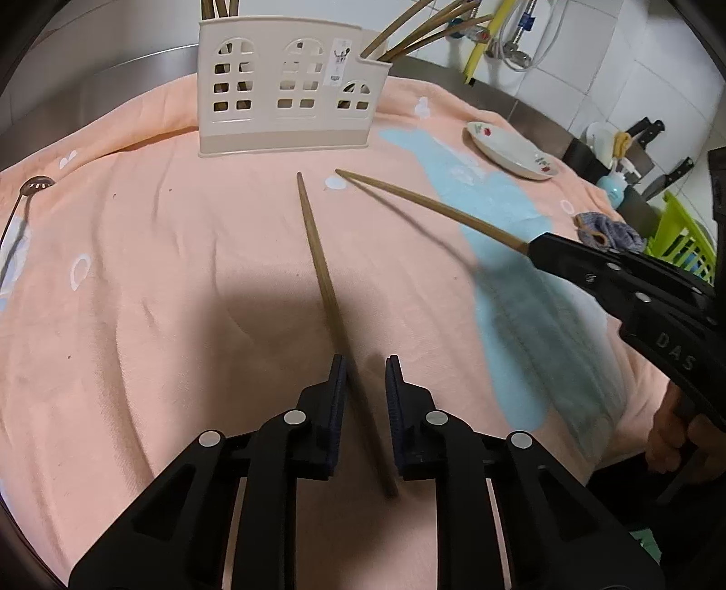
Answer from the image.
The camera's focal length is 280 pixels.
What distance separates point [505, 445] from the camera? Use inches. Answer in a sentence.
The estimated depth of point [505, 445] from the camera is 2.5 in.
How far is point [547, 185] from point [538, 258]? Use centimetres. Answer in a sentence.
The estimated distance from point [538, 258] to point [547, 185] is 37.3 cm.
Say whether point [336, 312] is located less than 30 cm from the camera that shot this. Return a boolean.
true
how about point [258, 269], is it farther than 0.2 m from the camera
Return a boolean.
false
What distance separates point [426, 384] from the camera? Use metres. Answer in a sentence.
In this image, the depth of point [426, 384] is roughly 0.138 m.
